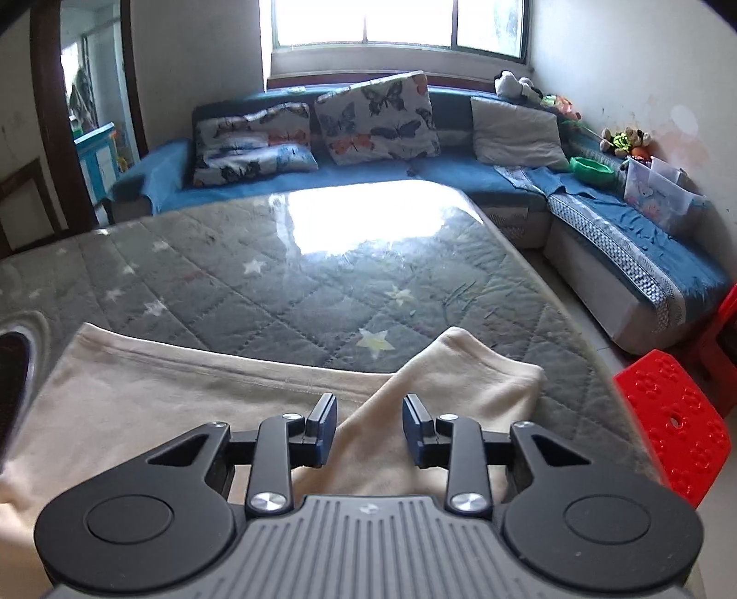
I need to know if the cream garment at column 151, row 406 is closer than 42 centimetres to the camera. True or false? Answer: true
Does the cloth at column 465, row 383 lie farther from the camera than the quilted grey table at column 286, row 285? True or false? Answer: false
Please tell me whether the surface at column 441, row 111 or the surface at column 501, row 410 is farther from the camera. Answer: I'd go with the surface at column 441, row 111.
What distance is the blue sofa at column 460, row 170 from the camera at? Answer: About 146.4 centimetres from the camera.
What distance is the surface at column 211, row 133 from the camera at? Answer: Around 142.4 centimetres.
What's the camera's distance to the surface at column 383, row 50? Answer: I'd say 188.6 centimetres.
